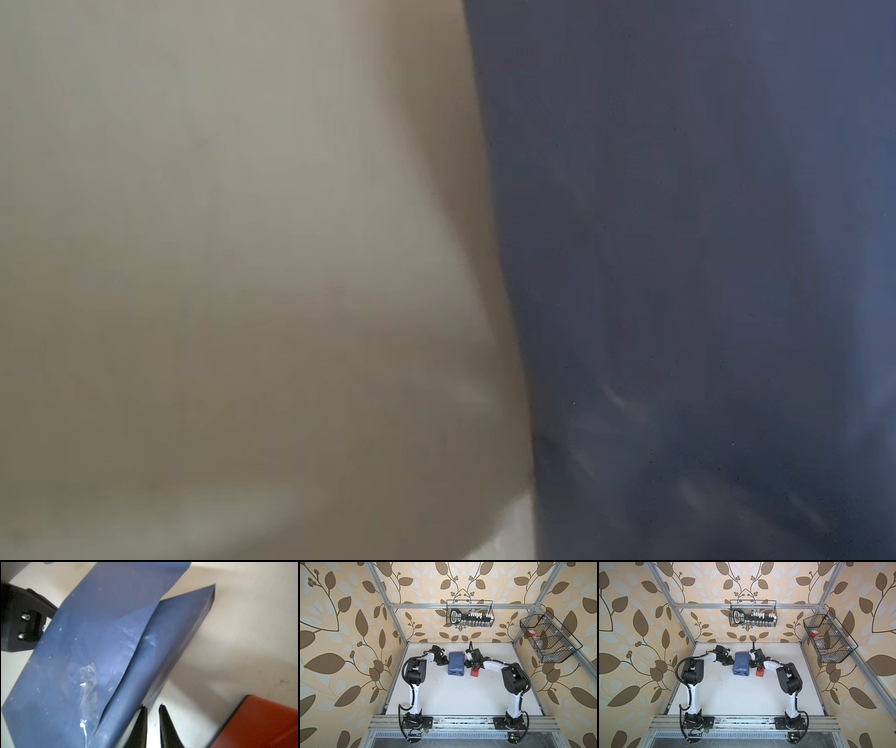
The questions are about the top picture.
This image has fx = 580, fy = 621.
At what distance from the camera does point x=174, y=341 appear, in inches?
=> 3.3
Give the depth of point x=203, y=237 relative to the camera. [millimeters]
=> 83
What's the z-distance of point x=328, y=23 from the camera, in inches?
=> 3.4
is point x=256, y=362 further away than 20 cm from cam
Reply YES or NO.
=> NO
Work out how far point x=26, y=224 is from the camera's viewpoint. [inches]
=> 3.0
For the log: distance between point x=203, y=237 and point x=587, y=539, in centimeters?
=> 7.5
